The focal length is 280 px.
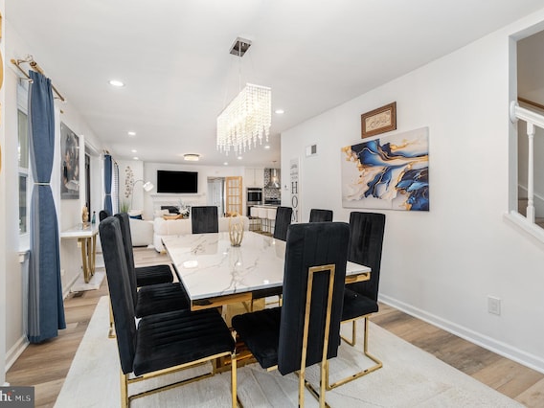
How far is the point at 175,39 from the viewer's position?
2.18 m

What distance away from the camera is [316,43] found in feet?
7.34

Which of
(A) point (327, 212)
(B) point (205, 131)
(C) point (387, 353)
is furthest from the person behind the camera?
(B) point (205, 131)

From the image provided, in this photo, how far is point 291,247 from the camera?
46.5 inches

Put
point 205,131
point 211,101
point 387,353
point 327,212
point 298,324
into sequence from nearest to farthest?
1. point 298,324
2. point 387,353
3. point 327,212
4. point 211,101
5. point 205,131

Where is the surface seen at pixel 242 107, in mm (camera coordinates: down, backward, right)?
(-816, -2341, -245)

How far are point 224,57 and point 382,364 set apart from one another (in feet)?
9.03

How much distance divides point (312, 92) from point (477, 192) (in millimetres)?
2013

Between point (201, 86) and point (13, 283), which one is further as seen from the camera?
point (201, 86)

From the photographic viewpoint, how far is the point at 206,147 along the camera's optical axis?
672cm

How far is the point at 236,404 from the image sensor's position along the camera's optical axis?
142 cm

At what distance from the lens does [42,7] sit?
1.82 m

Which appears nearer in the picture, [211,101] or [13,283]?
[13,283]

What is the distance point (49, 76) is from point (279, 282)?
10.5 ft

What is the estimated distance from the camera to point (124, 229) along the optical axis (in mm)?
2042

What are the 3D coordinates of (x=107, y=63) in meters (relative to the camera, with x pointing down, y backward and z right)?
(-1.30, -2.57, -1.52)

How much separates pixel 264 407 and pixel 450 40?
2.94m

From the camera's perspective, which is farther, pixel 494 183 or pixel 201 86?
pixel 201 86

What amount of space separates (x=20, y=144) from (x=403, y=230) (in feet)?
12.3

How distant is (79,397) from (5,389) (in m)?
0.36

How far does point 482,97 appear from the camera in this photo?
7.17ft

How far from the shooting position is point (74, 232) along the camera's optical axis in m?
3.20

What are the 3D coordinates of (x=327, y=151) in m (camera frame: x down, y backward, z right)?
(-0.75, -3.97, 0.80)
